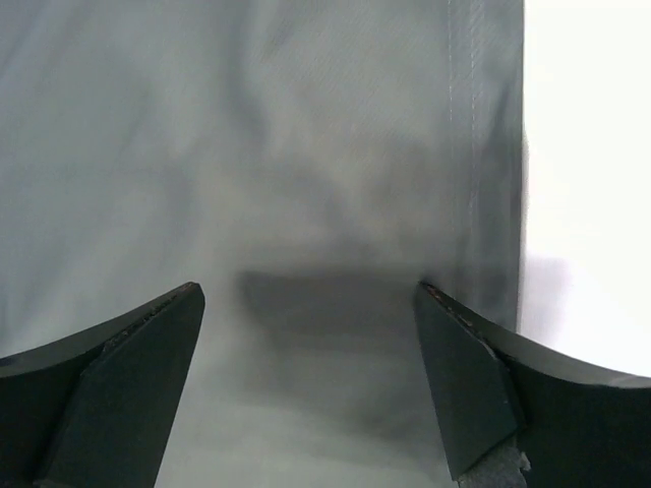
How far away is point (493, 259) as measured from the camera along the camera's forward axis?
139mm

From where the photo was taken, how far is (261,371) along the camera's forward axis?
0.603ft

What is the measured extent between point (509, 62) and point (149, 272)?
17.1 cm

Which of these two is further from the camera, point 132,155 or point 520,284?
point 132,155

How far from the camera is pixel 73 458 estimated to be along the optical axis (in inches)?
2.96

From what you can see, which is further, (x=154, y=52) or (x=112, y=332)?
(x=154, y=52)

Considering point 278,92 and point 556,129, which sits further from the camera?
point 278,92

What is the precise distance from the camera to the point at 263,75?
14.8 centimetres

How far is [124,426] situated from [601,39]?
165mm

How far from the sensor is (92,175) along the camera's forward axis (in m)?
0.18

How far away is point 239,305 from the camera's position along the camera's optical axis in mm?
178

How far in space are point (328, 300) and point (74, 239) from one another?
0.441 ft

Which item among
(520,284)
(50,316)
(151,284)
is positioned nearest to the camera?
(520,284)

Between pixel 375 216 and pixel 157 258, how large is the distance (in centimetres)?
10.5

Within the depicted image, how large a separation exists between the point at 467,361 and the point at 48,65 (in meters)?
0.21

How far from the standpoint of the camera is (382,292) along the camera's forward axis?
0.509 ft

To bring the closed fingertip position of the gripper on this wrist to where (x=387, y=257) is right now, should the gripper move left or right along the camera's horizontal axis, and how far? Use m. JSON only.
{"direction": "right", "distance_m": 0.029}

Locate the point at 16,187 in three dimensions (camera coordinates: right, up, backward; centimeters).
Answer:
(-15.9, 3.2, -20.2)

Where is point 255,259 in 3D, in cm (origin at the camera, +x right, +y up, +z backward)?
(-3.0, -0.4, -16.9)

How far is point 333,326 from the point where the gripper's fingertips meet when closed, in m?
0.03

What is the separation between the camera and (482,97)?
127 mm

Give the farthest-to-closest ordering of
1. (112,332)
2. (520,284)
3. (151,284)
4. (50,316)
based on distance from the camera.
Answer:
(50,316)
(151,284)
(520,284)
(112,332)

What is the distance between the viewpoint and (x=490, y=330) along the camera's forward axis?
0.326 ft

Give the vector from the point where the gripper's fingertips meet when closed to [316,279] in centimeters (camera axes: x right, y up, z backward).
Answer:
(0.3, 0.5, -1.3)

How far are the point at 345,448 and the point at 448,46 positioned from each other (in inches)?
6.61

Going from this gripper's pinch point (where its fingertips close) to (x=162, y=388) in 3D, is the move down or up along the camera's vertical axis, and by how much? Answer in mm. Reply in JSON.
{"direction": "down", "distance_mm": 23}

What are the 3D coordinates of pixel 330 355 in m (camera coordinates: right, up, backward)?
(0.002, -0.045, -0.170)
